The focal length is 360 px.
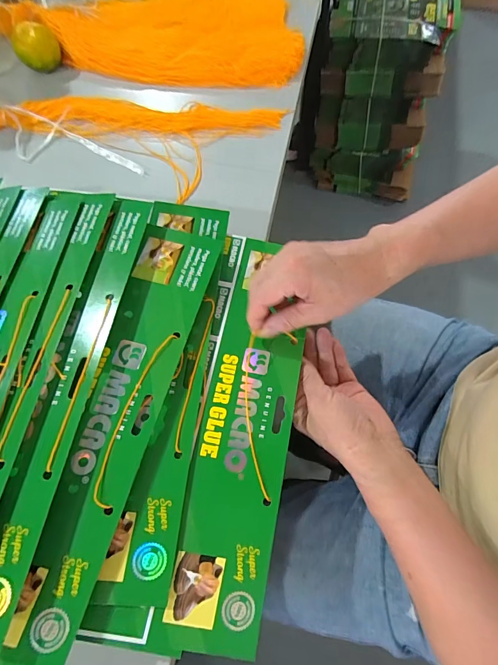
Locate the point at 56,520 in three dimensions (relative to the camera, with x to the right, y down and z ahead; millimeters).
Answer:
(-140, 141, 272)

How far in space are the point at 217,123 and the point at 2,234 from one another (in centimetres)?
31.0

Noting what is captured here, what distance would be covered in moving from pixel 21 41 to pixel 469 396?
0.733m

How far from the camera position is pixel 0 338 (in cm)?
31.7

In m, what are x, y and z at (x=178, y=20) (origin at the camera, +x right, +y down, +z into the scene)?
(-0.104, -0.484, 0.613)

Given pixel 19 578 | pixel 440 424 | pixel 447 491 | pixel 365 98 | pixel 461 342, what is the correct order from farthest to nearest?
pixel 365 98
pixel 461 342
pixel 440 424
pixel 447 491
pixel 19 578

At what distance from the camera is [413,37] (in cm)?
102.1

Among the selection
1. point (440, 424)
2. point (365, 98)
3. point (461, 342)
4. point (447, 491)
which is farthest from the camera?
point (365, 98)

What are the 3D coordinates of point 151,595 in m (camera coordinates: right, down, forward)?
(-0.071, 0.196, 0.262)

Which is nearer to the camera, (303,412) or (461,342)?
(303,412)

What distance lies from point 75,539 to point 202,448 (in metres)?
0.110

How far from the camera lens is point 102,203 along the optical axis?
14.85 inches

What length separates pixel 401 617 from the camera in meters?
0.333

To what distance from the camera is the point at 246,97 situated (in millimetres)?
562

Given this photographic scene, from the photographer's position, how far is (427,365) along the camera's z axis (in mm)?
439

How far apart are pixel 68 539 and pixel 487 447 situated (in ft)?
1.131

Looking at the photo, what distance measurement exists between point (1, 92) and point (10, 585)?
1.958 ft

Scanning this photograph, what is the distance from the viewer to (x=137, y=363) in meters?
0.322

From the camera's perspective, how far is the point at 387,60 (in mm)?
1022

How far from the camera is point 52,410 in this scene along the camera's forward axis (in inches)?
11.53

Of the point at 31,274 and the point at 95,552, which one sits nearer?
the point at 95,552

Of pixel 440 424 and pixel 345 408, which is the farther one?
pixel 440 424

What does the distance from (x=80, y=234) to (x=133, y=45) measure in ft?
1.246
